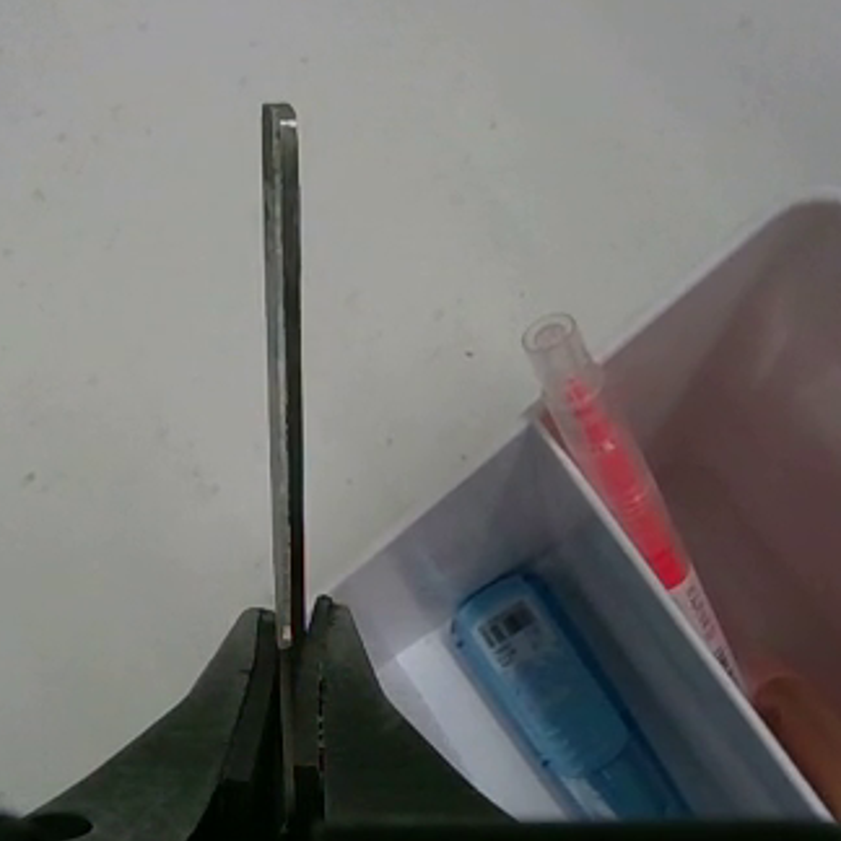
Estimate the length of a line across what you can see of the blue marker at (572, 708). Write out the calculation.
Real size ≈ 2.4 cm
Opposite edges: (523, 740), (611, 684)
Size in pixels = √((611 - 523)² + (740 - 684)²) = 104 px
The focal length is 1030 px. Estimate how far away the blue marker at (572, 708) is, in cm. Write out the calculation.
Depth = focal length · real size / size in pixels = 1030 · 2.4 / 104 = 23.8 cm
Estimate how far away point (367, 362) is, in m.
0.286
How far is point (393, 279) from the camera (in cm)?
28.9
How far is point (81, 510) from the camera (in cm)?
29.5
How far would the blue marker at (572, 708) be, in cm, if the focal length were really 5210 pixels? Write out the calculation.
Depth = focal length · real size / size in pixels = 5210 · 2.4 / 104 = 120.2 cm
